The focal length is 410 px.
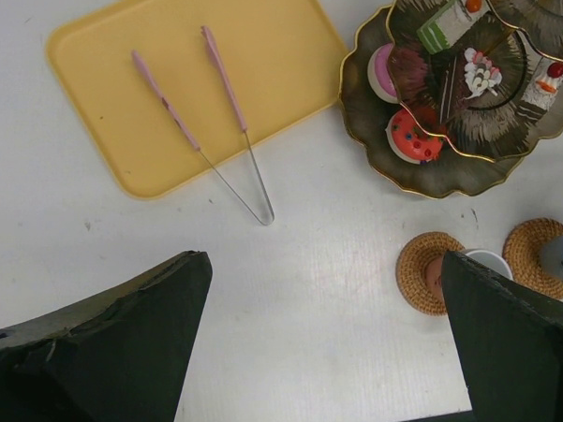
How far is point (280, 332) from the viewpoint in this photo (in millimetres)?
461

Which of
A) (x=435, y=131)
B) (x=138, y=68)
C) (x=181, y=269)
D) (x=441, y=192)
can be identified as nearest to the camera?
(x=181, y=269)

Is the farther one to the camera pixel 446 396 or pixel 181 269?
pixel 446 396

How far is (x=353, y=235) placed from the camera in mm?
475

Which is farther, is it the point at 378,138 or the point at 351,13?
the point at 351,13

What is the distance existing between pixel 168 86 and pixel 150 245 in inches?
7.18

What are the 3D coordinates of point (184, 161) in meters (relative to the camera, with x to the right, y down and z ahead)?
(-0.108, -0.056, 0.473)

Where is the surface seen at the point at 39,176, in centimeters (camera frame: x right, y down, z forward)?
(-26.1, -3.8, 47.0)

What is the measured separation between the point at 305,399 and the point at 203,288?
1.178 feet

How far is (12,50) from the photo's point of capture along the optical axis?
484 millimetres

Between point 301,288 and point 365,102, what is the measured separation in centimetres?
23.0

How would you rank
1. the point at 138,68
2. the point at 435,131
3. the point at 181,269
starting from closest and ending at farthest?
the point at 181,269
the point at 435,131
the point at 138,68

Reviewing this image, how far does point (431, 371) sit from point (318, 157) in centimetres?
28.6

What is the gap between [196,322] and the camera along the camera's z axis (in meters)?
0.144

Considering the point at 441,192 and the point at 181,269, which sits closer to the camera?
the point at 181,269

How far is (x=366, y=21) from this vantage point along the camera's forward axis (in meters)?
0.464

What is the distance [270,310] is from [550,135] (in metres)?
0.338

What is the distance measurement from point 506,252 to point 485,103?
21.8 cm

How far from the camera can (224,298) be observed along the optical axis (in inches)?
18.22

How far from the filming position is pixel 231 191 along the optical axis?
0.475 metres

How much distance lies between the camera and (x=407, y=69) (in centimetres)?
36.2

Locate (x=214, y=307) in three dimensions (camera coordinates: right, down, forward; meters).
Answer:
(-0.072, 0.107, 0.462)

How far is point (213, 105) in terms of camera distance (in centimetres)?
48.1
